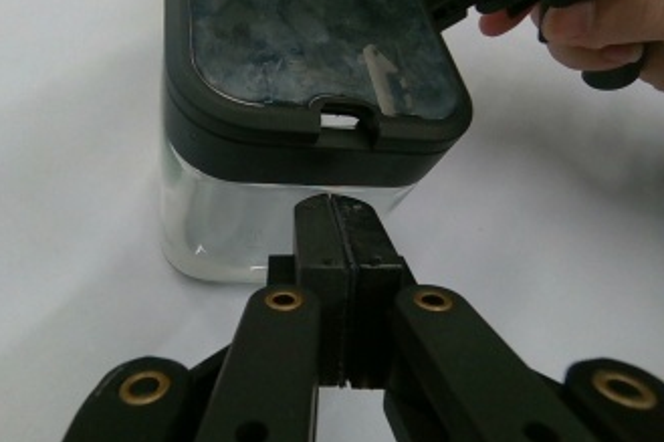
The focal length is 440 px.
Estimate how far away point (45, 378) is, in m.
0.13
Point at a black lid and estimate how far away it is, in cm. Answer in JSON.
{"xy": [291, 53], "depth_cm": 9.7}
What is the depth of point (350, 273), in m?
0.08
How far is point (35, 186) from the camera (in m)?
0.16
